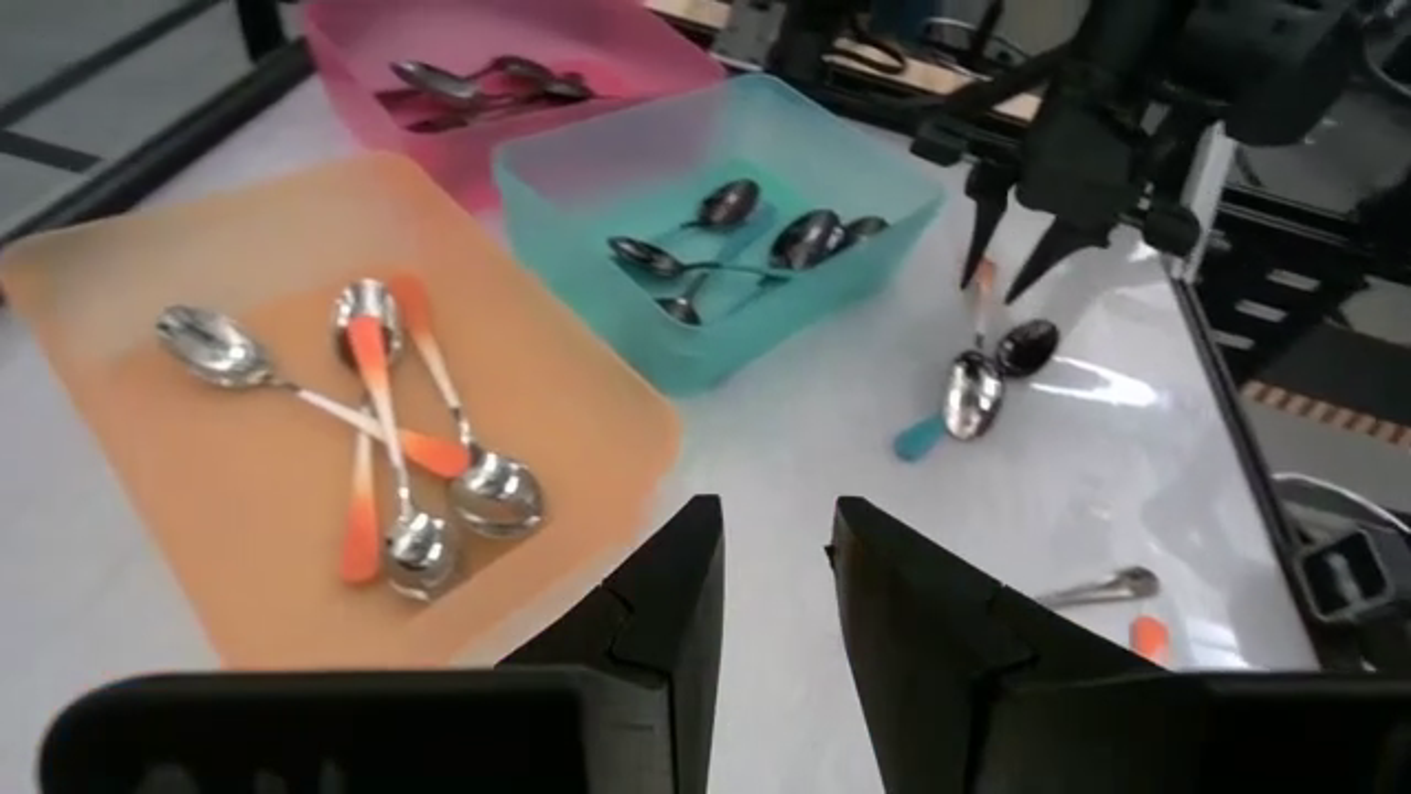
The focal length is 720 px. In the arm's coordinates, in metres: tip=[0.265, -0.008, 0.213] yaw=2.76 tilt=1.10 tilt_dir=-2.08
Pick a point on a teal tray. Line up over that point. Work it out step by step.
Teal tray: pixel (578, 243)
Spot straight below the gripper: below the image
Offset right in the image ≈ -0.049 m
Offset up in the image ≈ 0.266 m
Image right, in the arm's axes = (cos(yaw), sin(yaw)) = (cos(2.76), sin(2.76)) = (-0.928, 0.372)
Image up, in the arm's axes = (-sin(yaw), cos(yaw)) = (-0.372, -0.928)
Move = offset right * image right + offset up * image up = -0.049 * (-0.928, 0.372) + 0.266 * (-0.372, -0.928) = (-0.053, -0.265) m
Goal = tip + move = (0.265, -0.008) + (-0.053, -0.265) = (0.212, -0.273) m
Distance to move = sqrt((-0.053)^2 + (-0.265)^2) = 0.270 m
Lined up already (within 0.02 m)? 0.270 >= 0.02, so no
